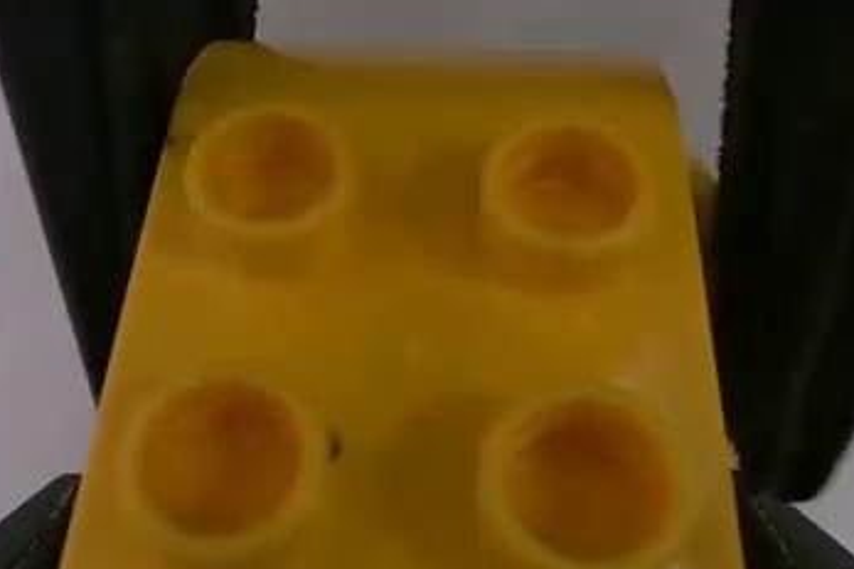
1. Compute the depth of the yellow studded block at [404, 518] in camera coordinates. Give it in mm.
Roughly 50 mm
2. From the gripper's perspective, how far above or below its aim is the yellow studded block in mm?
35 mm up
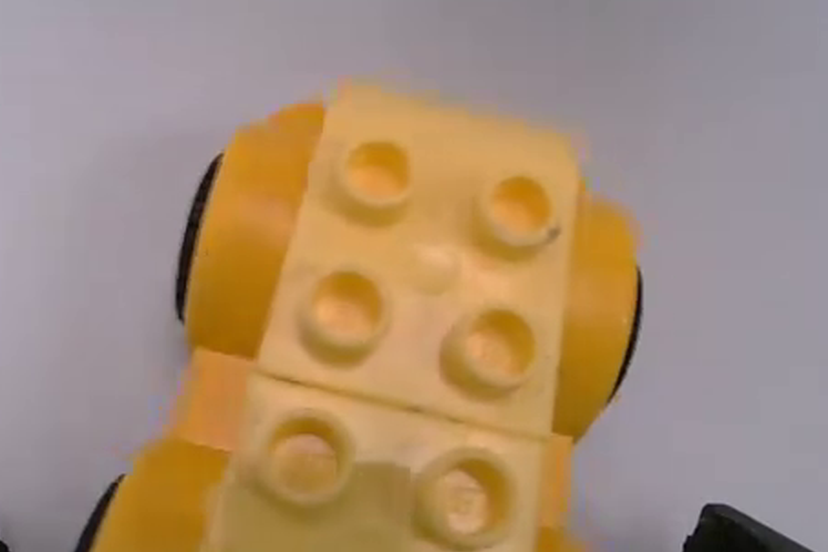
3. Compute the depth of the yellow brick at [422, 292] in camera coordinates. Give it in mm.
Roughly 77 mm
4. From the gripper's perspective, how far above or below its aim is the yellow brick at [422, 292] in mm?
38 mm up
